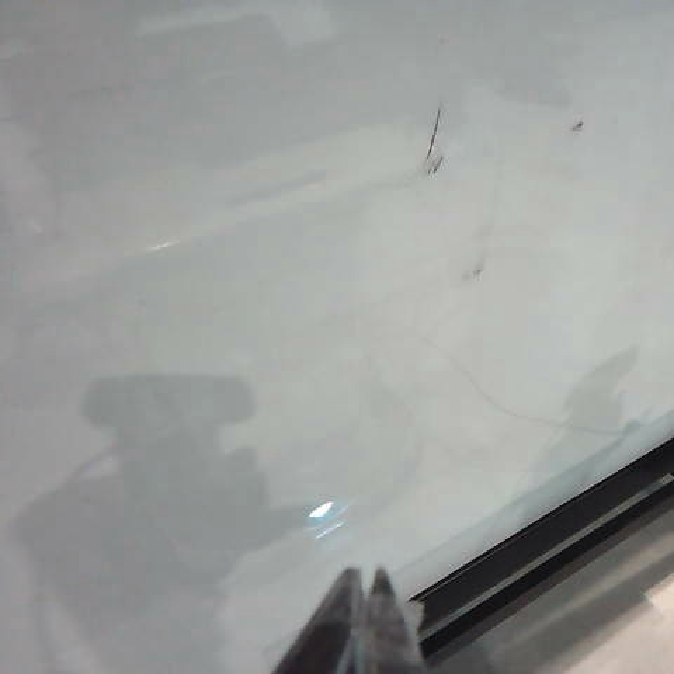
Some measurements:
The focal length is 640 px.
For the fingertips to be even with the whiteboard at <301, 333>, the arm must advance 27 centimetres.
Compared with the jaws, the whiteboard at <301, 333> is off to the left.
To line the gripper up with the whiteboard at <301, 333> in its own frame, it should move 7 centimetres to the left and 10 centimetres down.
